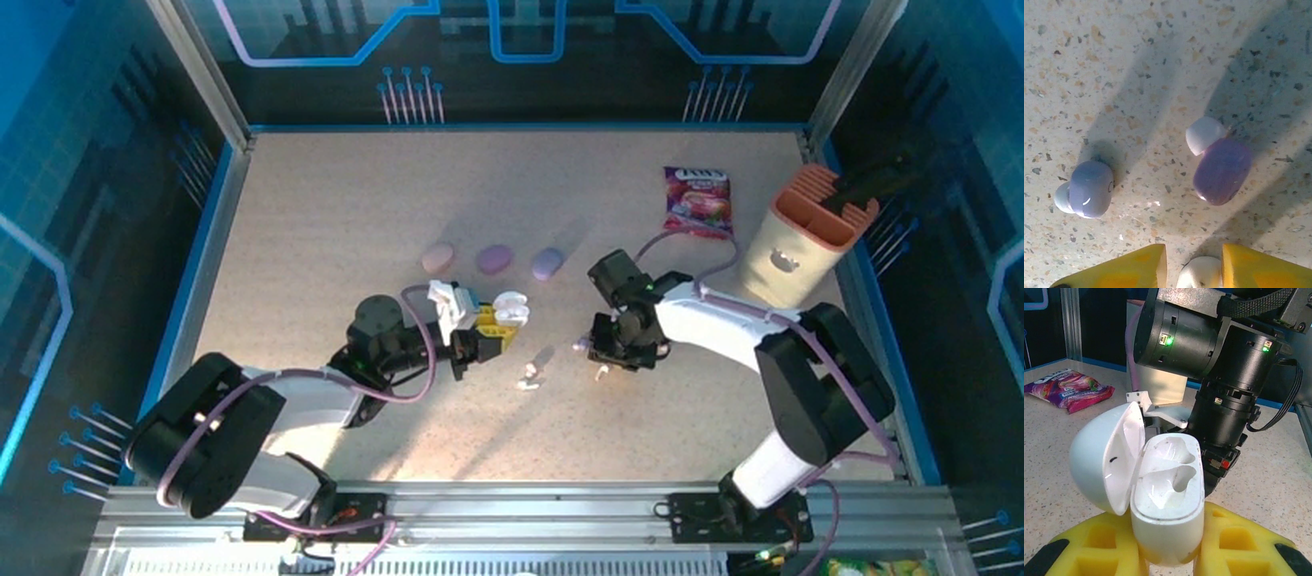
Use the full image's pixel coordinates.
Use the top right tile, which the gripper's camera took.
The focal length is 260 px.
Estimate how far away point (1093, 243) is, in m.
0.115
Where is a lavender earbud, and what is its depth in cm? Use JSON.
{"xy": [1089, 190], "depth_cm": 8.8}
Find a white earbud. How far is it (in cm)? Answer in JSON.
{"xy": [1199, 281], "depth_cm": 9.5}
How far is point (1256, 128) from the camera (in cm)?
8.1
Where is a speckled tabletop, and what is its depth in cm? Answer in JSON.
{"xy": [1308, 65], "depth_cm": 7.2}
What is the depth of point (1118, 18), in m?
0.078
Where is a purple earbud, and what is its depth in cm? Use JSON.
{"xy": [1222, 170], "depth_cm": 7.5}
